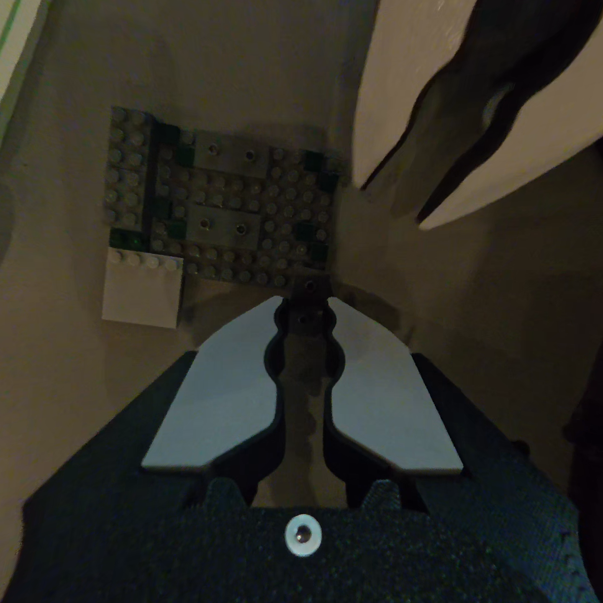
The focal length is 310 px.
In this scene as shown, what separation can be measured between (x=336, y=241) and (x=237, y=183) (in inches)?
2.06

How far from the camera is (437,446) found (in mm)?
65

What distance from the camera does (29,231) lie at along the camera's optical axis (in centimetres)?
14.4

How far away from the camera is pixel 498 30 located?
0.155m

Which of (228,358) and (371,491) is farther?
(228,358)

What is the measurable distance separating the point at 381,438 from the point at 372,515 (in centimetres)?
1.9

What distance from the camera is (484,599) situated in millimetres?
39

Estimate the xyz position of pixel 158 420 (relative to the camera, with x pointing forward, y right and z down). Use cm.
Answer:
(7.1, -3.3, 2.8)

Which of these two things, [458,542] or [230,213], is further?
[230,213]

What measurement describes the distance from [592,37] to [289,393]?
0.502ft

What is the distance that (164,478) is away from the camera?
5.9cm

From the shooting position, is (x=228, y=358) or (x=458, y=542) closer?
(x=458, y=542)

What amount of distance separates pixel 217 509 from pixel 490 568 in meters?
0.043

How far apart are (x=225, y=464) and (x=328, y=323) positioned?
6.5 centimetres

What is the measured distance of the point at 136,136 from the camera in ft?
0.434

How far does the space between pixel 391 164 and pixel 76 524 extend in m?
0.168

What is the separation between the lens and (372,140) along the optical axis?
10.2 cm

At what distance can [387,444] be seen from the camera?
65mm

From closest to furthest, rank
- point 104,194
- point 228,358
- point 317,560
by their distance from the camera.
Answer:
point 317,560
point 228,358
point 104,194

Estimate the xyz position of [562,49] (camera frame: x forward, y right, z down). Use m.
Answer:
(0.086, 0.070, -0.067)

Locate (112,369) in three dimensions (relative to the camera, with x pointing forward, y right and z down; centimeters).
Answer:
(14.7, -9.0, 3.3)

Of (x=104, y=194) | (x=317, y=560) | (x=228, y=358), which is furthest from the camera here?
(x=104, y=194)

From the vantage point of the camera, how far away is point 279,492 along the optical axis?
0.499 feet
